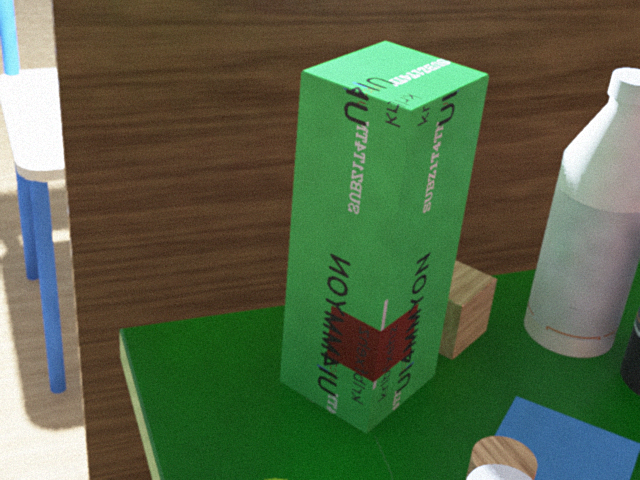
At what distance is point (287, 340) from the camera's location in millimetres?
578

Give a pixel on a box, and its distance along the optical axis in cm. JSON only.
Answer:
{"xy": [376, 225], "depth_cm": 49.3}

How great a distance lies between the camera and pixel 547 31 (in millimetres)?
924

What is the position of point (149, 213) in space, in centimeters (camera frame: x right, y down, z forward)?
(-16.6, -2.6, 87.5)

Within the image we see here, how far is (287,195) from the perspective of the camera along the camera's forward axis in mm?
919

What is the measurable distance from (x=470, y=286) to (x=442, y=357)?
0.177 feet

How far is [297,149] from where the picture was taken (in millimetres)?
510

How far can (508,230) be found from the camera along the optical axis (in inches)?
41.26

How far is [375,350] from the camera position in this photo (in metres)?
0.529

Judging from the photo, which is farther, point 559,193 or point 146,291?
point 146,291

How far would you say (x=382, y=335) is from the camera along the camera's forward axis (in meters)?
0.525

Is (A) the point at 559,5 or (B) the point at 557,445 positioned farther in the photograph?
(A) the point at 559,5

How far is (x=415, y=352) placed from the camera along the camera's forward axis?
0.574 metres

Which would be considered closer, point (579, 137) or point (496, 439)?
point (496, 439)

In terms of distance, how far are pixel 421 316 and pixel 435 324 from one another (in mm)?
27

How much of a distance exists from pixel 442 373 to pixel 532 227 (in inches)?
18.94

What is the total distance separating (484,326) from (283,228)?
329mm

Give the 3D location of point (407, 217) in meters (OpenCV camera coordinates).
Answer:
(0.048, -0.012, 0.492)
